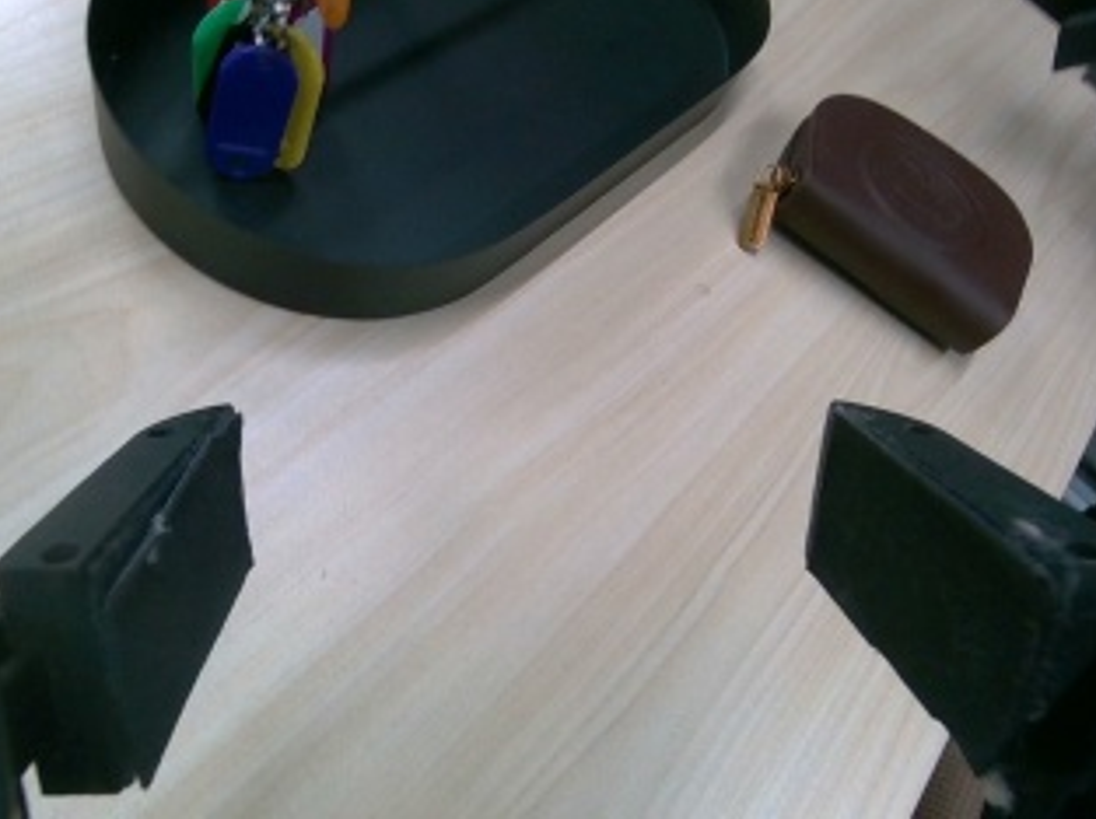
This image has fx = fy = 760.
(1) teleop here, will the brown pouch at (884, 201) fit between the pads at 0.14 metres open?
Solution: Yes
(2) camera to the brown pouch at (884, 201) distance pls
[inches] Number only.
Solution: 11.3
